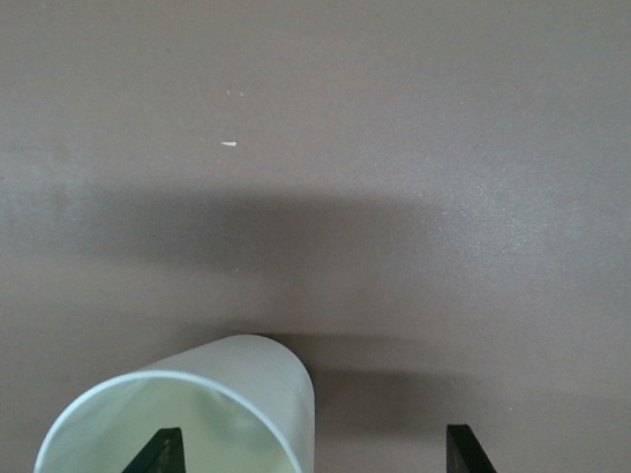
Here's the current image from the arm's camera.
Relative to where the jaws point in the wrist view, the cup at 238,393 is 0.035 meters up.
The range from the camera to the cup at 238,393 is 0.112 meters.
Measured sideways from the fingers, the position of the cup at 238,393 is 0.016 meters left.
